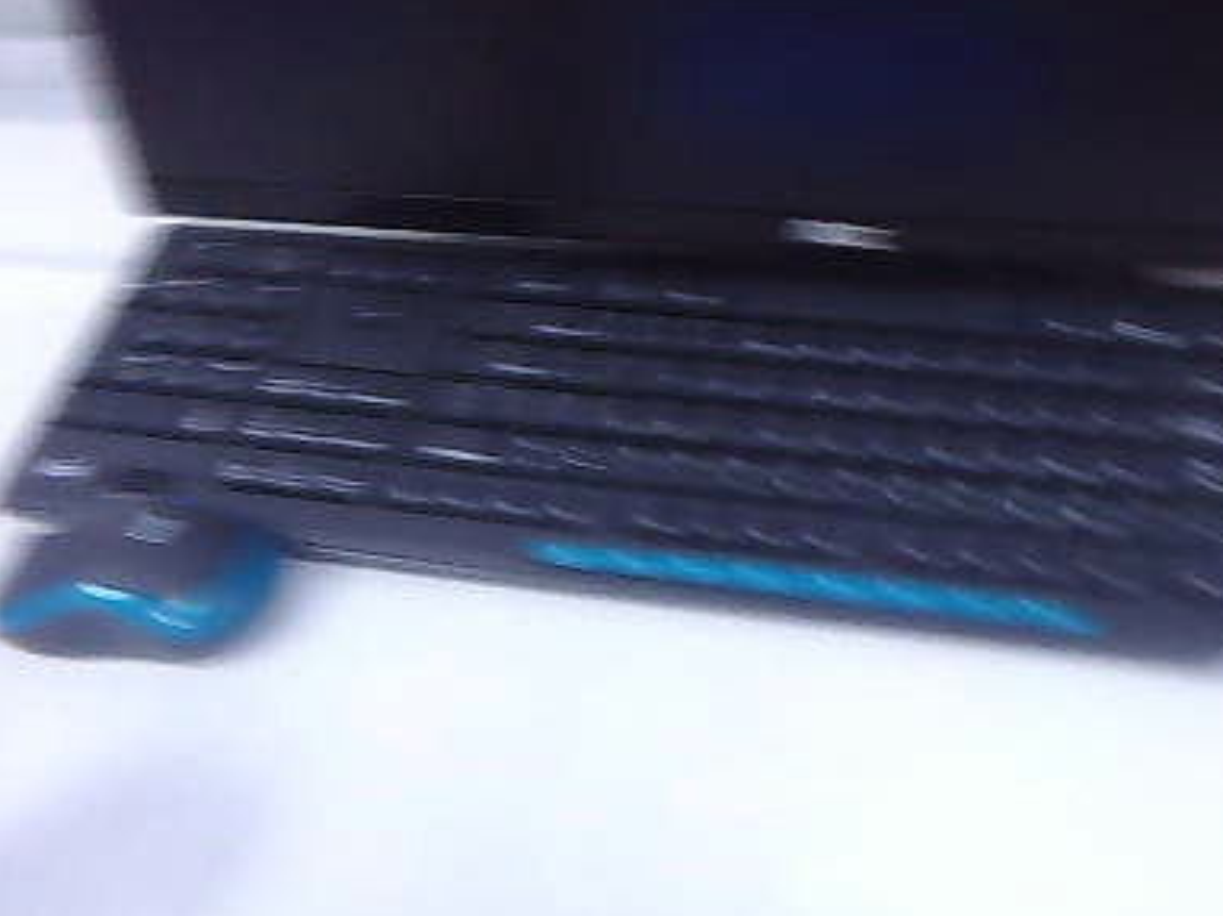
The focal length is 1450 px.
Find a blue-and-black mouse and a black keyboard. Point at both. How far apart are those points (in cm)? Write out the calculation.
Blue-and-black mouse: pixel (138, 582), depth ≈ 45.7 cm
Black keyboard: pixel (841, 438), depth ≈ 48.9 cm
Offset across the image ≈ 22.6 cm
Depth offset = 48.9 − 45.7 = 3.2 cm
Distance = √(offset across the image² + depth offset²) = √(22.6² + 3.2²) = 22.8 cm
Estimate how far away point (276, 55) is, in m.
0.485
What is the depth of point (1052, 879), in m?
0.388
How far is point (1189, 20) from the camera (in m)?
0.417
